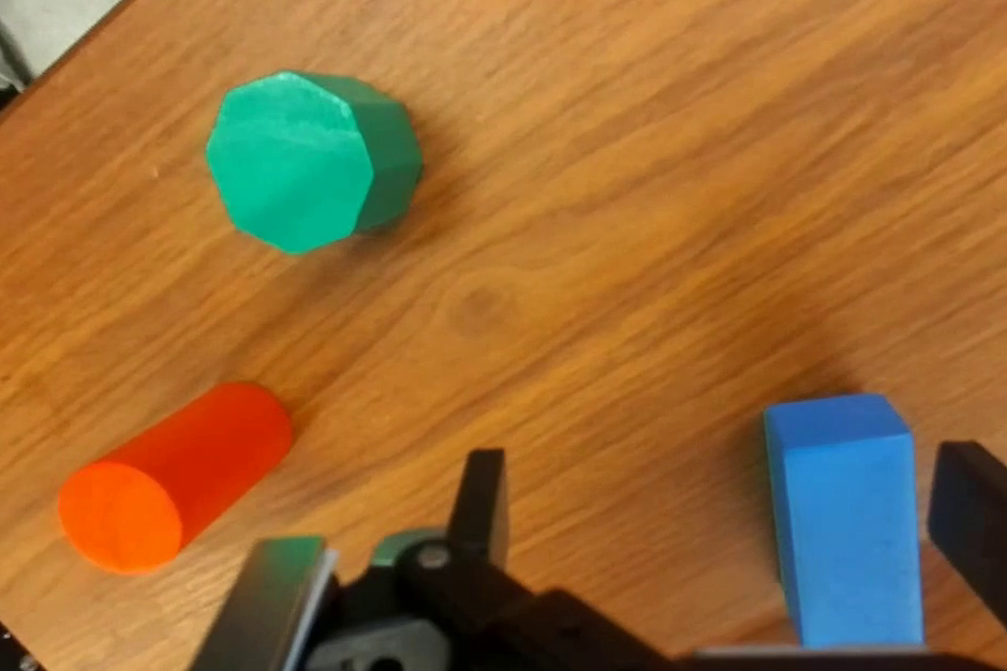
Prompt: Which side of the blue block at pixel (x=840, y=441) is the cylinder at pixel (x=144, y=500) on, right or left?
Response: left

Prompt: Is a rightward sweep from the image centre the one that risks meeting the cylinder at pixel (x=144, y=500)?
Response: no

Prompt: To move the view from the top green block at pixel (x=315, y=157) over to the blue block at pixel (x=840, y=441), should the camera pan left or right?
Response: right

